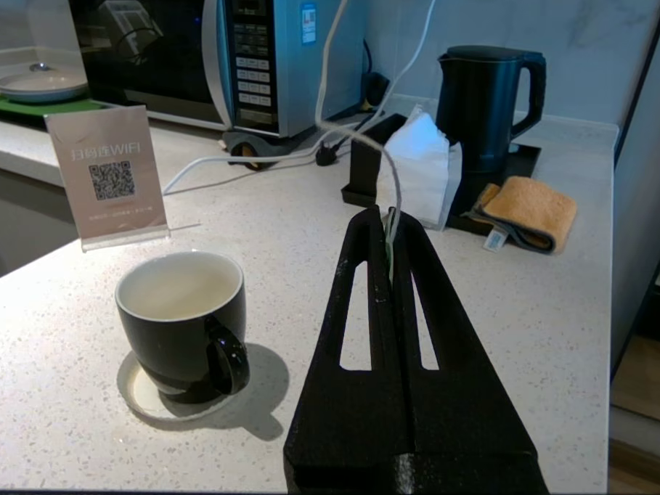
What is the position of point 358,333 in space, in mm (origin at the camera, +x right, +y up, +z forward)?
(27, -80, 437)

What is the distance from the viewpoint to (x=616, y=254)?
0.989 m

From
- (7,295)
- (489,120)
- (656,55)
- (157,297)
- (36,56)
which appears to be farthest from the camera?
(36,56)

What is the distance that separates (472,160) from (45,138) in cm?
78.9

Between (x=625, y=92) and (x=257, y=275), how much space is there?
2.549 feet

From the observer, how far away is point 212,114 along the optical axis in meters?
0.856

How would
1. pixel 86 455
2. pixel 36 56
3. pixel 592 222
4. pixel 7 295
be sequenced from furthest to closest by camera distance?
pixel 36 56 > pixel 592 222 > pixel 7 295 > pixel 86 455

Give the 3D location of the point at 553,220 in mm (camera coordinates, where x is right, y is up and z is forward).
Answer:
(285, 34, 590)

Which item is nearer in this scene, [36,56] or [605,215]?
[605,215]

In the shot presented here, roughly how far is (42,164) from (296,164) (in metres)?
0.433

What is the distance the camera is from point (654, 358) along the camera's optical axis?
155.5 centimetres

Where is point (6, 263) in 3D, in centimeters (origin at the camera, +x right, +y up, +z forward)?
(-75.4, -3.8, 111.7)

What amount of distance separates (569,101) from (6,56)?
5.177ft

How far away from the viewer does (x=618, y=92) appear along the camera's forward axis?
856 millimetres

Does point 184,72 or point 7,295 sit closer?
point 7,295

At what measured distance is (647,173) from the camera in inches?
35.27

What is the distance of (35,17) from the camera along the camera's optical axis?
1472mm

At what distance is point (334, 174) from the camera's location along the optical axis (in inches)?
29.88

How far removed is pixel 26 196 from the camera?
91.6cm

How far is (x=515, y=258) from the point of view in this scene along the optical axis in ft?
1.820

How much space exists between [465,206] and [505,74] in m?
0.225

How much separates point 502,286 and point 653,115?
60.4 centimetres
